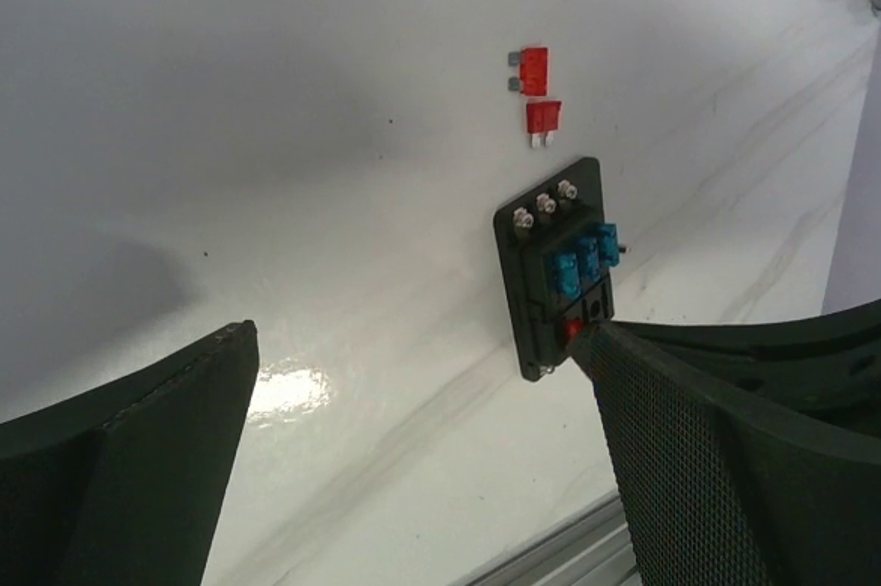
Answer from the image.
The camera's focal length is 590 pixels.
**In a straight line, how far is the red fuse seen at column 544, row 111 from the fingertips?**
around 13.0 centimeters

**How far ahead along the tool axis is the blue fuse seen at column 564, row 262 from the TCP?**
around 6.5 centimeters

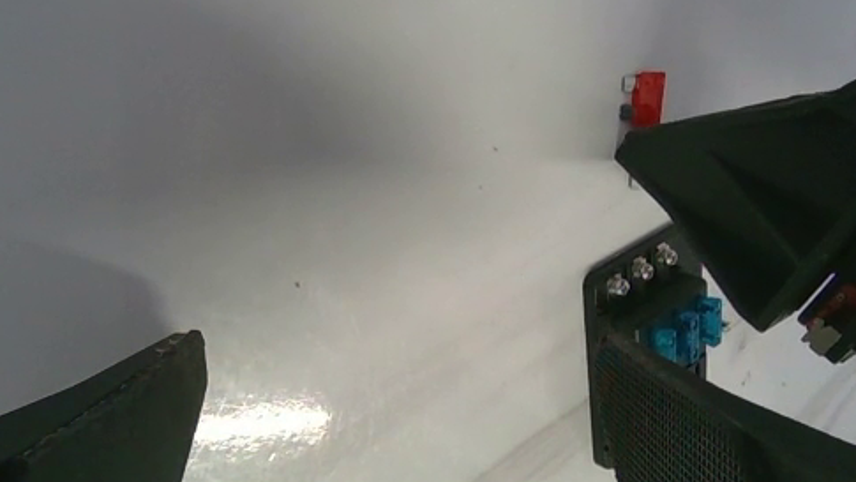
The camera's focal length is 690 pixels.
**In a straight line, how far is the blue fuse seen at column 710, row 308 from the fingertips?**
around 15.7 centimeters

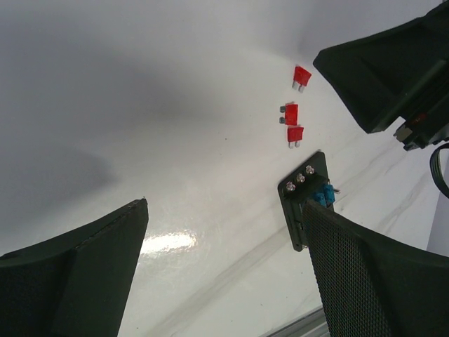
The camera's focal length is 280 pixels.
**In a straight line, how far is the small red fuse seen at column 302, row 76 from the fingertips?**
around 15.9 centimeters

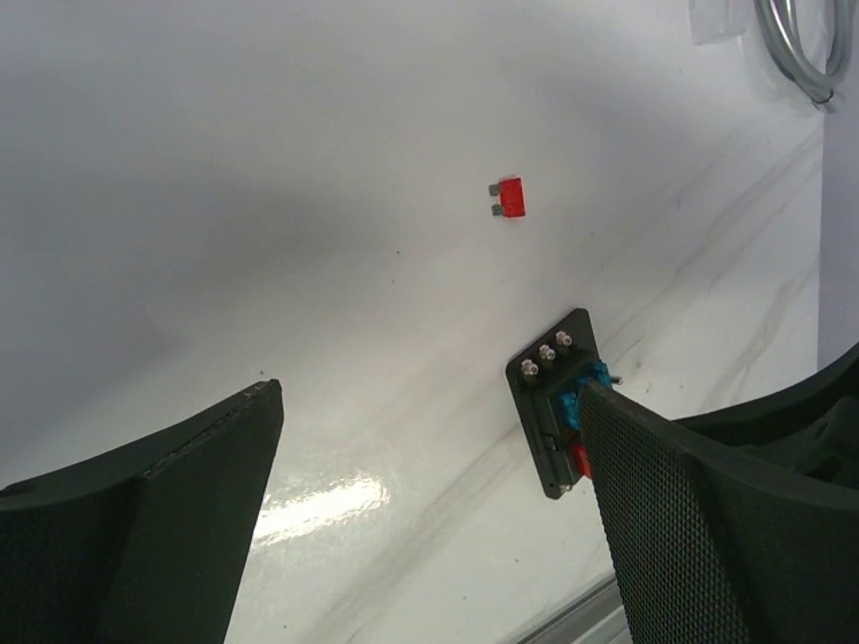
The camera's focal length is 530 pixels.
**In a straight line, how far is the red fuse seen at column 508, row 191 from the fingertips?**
around 13.8 centimeters

